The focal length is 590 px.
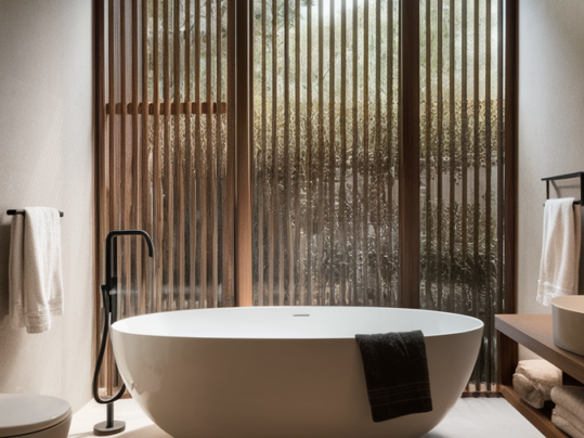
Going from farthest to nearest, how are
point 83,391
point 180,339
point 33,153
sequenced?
point 83,391 > point 33,153 > point 180,339

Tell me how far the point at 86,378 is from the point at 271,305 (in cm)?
117

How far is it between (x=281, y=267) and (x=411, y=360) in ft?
4.34

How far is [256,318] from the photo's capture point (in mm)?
3431

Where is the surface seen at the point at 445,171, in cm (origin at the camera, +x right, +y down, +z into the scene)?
(95, -29, 362)

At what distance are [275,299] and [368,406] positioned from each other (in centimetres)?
128

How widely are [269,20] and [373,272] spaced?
1681 millimetres

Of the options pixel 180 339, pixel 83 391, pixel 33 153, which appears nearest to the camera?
pixel 180 339

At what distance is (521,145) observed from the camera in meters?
3.57

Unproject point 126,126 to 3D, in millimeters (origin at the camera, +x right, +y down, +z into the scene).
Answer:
(-1013, -569, 3669)

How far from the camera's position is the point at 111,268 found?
10.5 ft

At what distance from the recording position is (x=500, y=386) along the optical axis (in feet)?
7.94

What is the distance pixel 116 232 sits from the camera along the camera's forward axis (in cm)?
322

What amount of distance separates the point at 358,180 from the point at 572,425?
6.86 ft

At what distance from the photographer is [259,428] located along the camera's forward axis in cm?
253

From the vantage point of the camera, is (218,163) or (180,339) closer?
(180,339)

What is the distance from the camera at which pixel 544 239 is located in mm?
2944

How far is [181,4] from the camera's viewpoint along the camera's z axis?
12.0 ft

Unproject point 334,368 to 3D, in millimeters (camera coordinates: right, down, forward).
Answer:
(176, 612, 2448)

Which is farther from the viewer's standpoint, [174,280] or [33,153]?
[174,280]

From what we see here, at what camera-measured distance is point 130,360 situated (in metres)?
2.65

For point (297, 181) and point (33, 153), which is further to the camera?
point (297, 181)

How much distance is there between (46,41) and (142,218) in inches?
44.6
